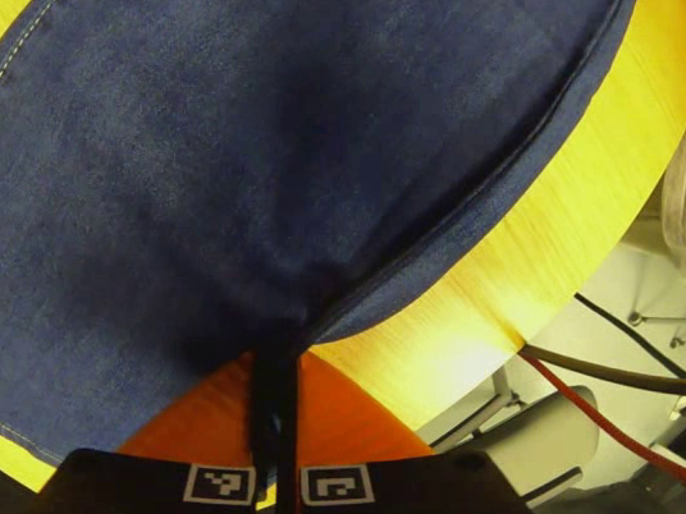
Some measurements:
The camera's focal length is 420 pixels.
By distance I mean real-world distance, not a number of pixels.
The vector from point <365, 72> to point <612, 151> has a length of 0.118 metres.
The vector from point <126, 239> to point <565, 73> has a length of 0.175 metres.
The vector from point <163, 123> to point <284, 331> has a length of 0.087 metres.
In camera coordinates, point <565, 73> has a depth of 0.128 metres.
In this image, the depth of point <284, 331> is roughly 0.138 metres.
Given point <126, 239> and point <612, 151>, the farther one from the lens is point <612, 151>.
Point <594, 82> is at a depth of 0.131 metres.
